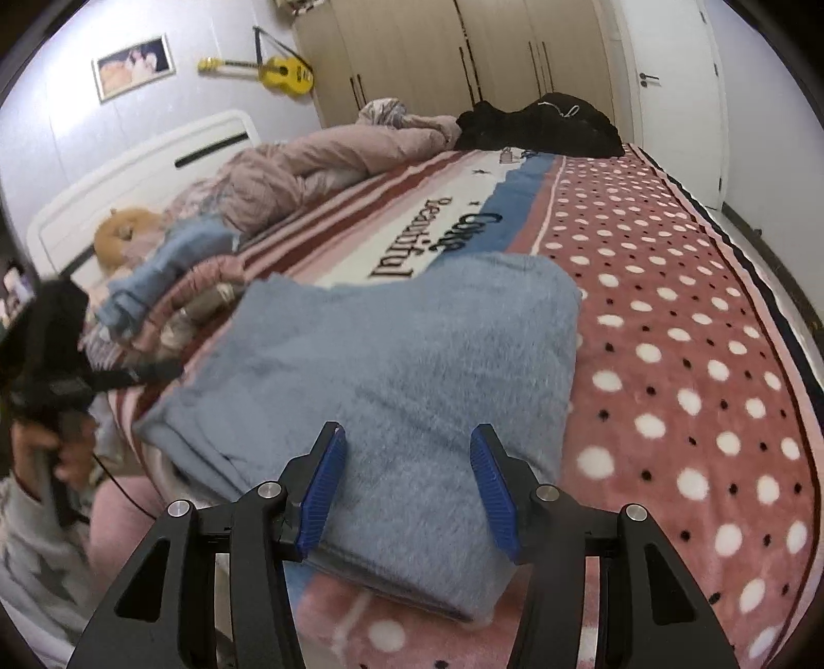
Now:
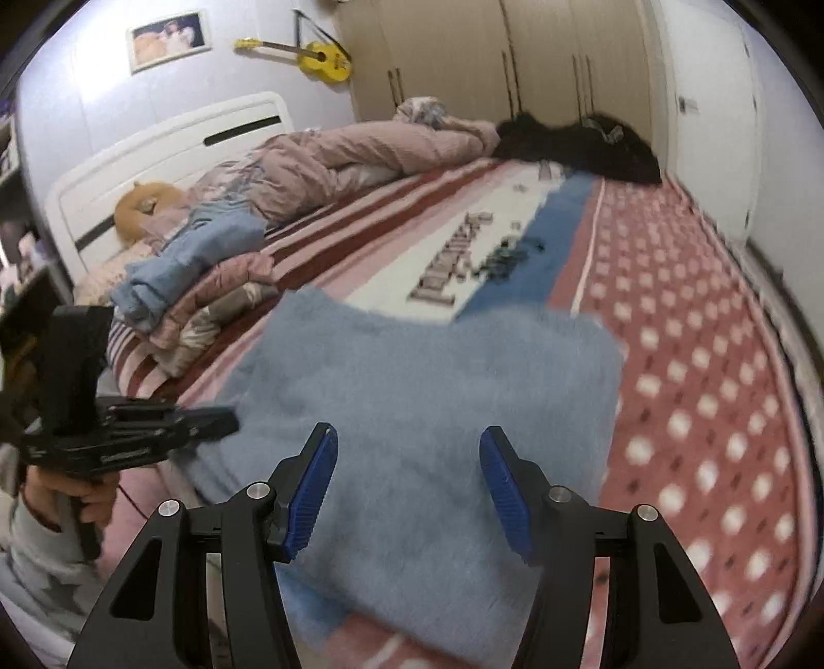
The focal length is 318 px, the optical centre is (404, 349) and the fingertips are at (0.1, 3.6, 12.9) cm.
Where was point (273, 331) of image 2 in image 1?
[242, 315]
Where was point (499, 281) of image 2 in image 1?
[455, 248]
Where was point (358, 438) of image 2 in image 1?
[326, 394]
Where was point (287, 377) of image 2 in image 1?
[256, 351]
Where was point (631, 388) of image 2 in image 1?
[591, 325]
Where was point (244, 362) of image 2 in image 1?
[217, 348]
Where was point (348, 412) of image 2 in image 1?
[315, 371]
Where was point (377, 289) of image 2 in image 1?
[341, 273]
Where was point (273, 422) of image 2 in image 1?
[244, 391]
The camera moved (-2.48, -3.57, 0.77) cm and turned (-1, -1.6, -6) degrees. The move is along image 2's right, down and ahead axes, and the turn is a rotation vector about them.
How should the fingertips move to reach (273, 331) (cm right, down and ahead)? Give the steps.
In image 1: (242, 315)
Lens distortion: too large to triangulate
Depth by eye ≈ 26.1 cm
Right of the camera ≈ -11.4 cm
Down from the camera ≈ -1.6 cm
From the fingertips = (right, down, depth) − fingertips = (-11.4, -1.6, 26.1) − (0.1, 3.6, 12.9) = (-11.5, -5.2, 13.2) cm
Would closing now pinch that exact spot? no
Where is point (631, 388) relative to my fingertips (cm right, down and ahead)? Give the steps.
In image 1: (591, 325)
Lens distortion: too large to triangulate
Depth by eye ≈ 19.1 cm
Right of the camera ≈ 16.9 cm
Down from the camera ≈ 2.9 cm
From the fingertips = (right, down, depth) − fingertips = (16.9, 2.9, 19.1) − (0.1, 3.6, 12.9) = (16.8, -0.7, 6.2) cm
Would closing now pinch that exact spot? no
